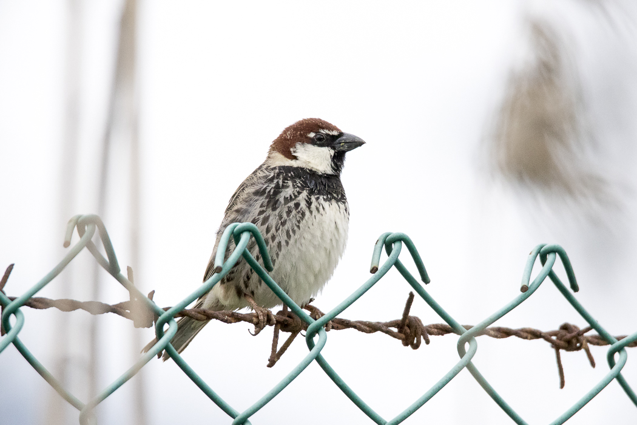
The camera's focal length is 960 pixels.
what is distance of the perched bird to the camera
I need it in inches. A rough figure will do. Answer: Approx. 16 inches.
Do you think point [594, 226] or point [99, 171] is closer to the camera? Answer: Point [99, 171].
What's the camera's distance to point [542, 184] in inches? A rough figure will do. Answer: Approx. 14 inches.
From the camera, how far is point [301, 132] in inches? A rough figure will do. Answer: Approx. 18 inches.
